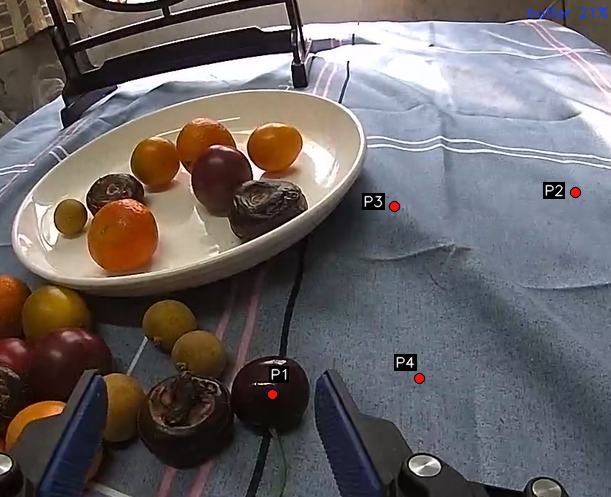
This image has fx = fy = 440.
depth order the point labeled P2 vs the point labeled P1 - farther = point labeled P2
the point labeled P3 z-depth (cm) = 25.9
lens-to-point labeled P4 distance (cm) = 17.2
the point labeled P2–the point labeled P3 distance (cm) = 13.5
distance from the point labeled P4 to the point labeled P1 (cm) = 6.2
